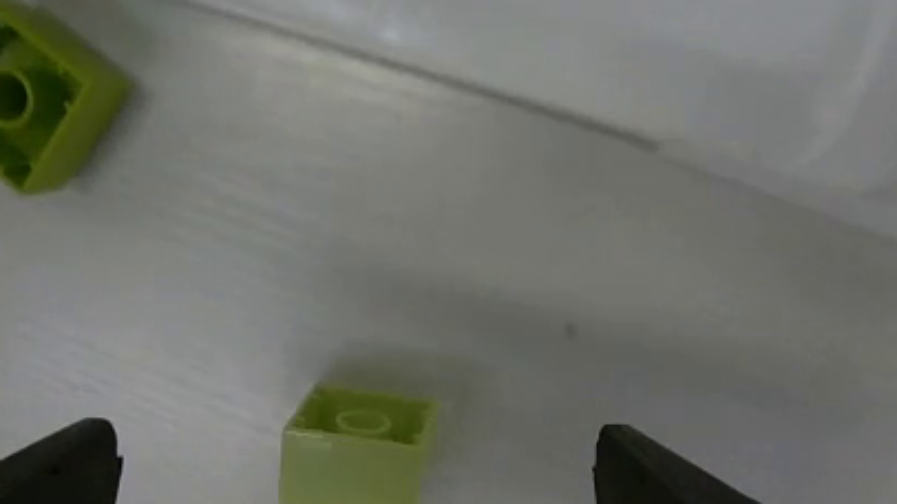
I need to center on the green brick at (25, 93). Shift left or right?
Left
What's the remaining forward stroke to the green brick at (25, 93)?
8.8 cm
